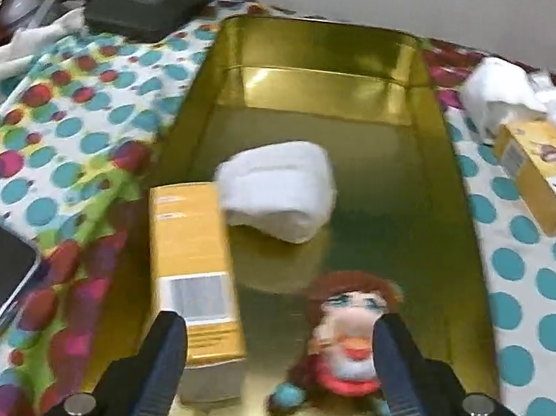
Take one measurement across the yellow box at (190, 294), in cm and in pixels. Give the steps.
Physical size ≈ 3.3 cm
Opposite edges: (151, 301), (236, 288)
Size in the image = √((236 - 151)² + (301 - 288)²) = 86 px
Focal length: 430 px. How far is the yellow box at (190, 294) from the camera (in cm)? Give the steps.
Depth = focal length × physical size / size in the image = 430 × 3.3 / 86 = 16.5 cm
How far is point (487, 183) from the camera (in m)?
0.287
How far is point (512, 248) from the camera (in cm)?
24.9
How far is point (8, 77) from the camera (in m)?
0.351
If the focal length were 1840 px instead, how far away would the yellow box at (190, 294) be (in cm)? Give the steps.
Depth = focal length × physical size / size in the image = 1840 × 3.3 / 86 = 70.6 cm
